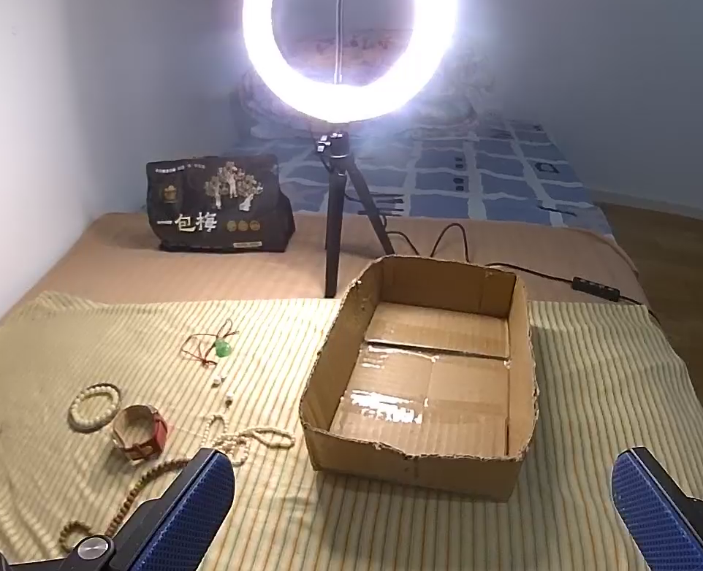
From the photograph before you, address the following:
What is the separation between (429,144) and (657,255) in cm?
88.6

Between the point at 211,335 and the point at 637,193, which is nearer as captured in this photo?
the point at 211,335

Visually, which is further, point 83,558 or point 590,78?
point 590,78

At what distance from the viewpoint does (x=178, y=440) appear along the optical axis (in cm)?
38.2

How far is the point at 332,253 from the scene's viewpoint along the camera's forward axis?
1.882ft

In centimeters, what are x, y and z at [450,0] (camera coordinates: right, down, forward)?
(8.6, -28.7, 37.6)

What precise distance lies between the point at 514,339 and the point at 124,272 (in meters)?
0.583

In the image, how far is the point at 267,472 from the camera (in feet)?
1.151

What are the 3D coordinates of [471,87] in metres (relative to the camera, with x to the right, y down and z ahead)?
(0.320, -0.568, 1.155)

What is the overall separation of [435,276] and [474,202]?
404mm

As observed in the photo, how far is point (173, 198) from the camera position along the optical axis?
2.201 feet

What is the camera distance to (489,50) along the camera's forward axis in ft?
4.898

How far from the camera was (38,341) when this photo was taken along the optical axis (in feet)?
1.692

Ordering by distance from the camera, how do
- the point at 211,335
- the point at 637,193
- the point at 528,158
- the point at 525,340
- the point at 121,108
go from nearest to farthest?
the point at 525,340 < the point at 211,335 < the point at 121,108 < the point at 528,158 < the point at 637,193

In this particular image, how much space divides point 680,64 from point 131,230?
6.335ft

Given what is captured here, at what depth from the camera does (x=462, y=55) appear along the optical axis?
3.673ft

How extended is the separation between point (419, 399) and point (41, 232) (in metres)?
0.722

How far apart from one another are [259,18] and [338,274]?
14.12 inches

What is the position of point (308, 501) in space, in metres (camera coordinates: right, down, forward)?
(-0.038, 0.168, 0.325)

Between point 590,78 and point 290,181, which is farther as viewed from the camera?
point 590,78

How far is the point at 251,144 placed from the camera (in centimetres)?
131.2

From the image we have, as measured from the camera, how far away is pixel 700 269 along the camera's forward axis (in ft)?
3.968

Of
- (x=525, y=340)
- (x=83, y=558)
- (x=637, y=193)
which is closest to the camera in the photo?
(x=83, y=558)
